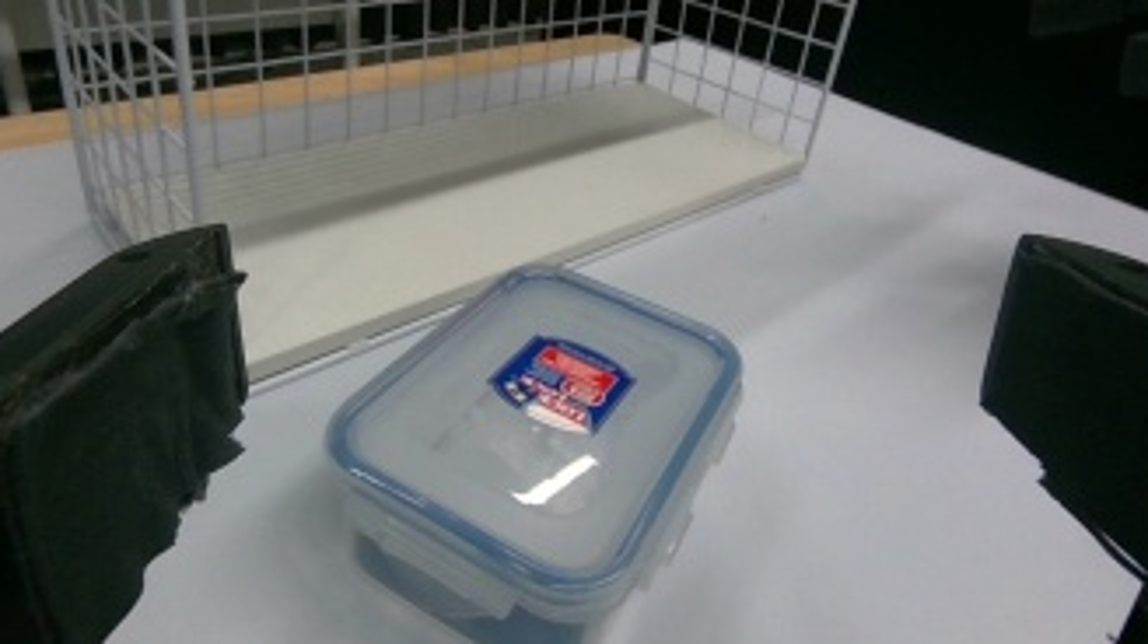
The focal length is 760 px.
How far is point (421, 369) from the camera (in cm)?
23.2
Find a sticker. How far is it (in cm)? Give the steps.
Pixel: (561, 376)
Edges: (513, 359), (610, 408)
Size in pixels = sqrt((610 - 513)^2 + (408 - 359)^2) = 109 px
Actual size: about 3.4 cm
Distance = focal length * actual size / size in pixels = 760 * 3.4 / 109 = 23.7 cm
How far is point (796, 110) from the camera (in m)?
0.620
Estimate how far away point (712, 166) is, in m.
0.483
